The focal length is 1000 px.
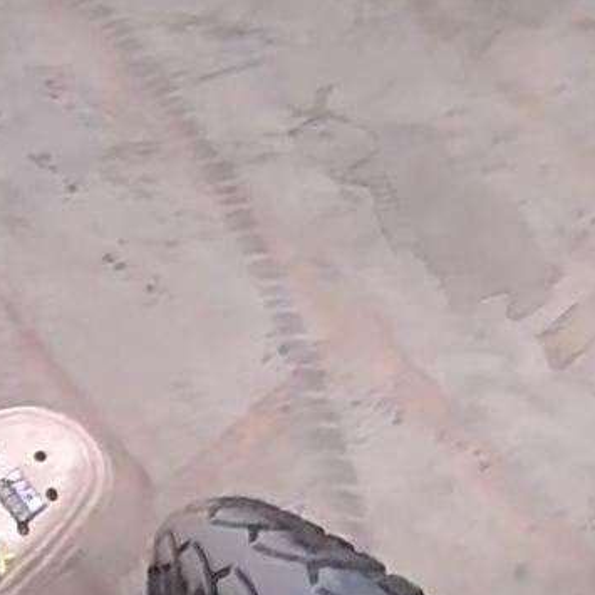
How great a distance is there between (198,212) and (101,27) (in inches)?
7.58

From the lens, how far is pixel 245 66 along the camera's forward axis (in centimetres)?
84.9

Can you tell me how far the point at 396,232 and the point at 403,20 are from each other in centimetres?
20.6

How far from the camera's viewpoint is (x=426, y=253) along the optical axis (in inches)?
31.74

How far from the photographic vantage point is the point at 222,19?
2.799ft

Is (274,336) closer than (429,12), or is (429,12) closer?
(274,336)

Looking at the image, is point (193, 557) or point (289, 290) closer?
point (193, 557)

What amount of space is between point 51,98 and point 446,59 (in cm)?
34.1

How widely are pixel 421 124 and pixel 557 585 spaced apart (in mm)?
372

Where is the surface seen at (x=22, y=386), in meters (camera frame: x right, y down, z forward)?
(-0.204, 0.066, 0.740)

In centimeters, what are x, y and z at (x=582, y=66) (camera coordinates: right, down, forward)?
(24.8, -20.2, 86.9)

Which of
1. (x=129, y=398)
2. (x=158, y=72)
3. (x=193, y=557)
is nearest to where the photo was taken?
(x=193, y=557)

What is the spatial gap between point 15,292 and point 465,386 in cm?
34.9

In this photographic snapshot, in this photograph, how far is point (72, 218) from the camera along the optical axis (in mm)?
787

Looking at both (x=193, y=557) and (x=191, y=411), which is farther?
(x=191, y=411)

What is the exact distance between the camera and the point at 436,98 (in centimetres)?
84.7

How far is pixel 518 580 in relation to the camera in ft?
2.371

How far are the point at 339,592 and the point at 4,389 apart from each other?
0.434m

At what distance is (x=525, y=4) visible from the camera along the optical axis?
893 millimetres

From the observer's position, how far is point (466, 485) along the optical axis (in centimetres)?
74.3

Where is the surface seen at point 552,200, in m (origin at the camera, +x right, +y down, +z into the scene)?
(0.208, -0.080, 0.825)

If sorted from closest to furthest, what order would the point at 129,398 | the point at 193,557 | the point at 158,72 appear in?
the point at 193,557 < the point at 129,398 < the point at 158,72

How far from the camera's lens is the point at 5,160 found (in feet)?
2.617
